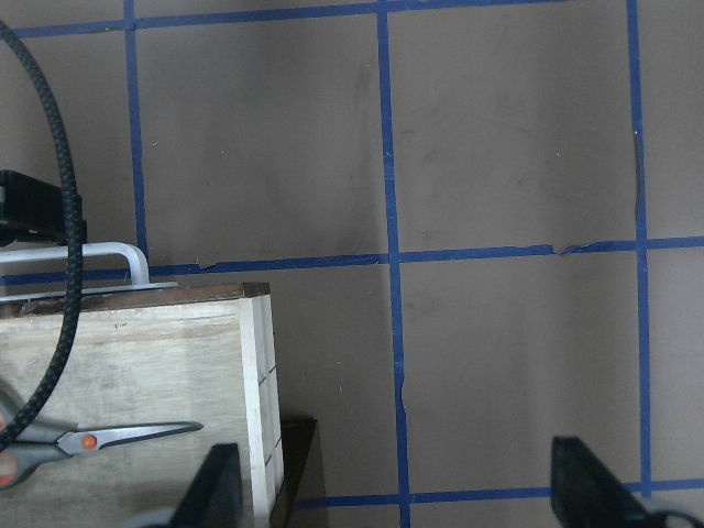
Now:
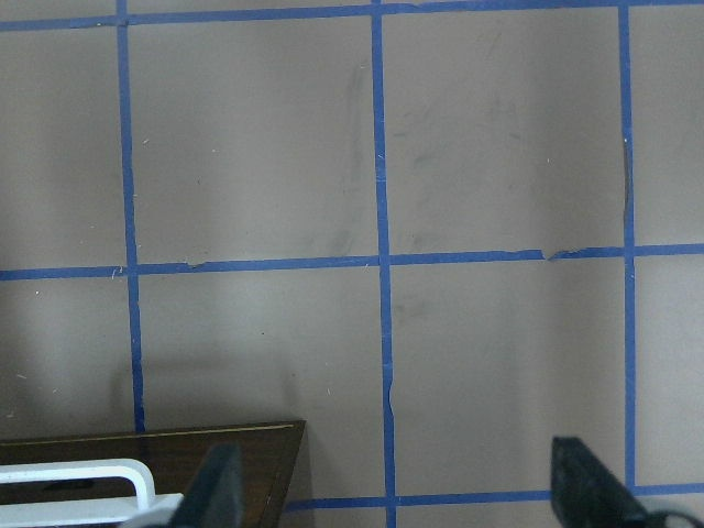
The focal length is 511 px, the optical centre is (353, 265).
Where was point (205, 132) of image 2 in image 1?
[213, 133]
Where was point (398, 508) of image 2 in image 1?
[412, 505]
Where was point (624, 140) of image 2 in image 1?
[634, 132]
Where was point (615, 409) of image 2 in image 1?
[629, 405]
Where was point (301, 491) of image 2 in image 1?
[313, 489]
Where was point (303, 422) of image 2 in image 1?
[313, 421]
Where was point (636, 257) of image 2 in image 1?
[648, 250]
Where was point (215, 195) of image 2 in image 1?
[224, 196]
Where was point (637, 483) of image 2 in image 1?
[653, 479]
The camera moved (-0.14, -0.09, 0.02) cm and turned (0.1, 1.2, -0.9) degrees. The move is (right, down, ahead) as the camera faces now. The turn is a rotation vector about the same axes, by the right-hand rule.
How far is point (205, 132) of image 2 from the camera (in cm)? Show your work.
Same point in image 1: (213, 133)
Lens distortion: small
Without the rotation = (213, 133) rotated by (-0.1, -1.2, 0.9) degrees = (204, 131)
Parallax in x = 204 - 205 = -1 px, too small to triangulate
Estimated depth ~ 47.9 cm
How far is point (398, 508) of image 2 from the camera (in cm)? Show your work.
Same point in image 1: (412, 505)
Lens distortion: small
Without the rotation = (412, 505) rotated by (-0.1, -1.2, 0.9) degrees = (397, 506)
Parallax in y = 506 - 508 = -2 px, too small to triangulate
Estimated depth ~ 49.5 cm
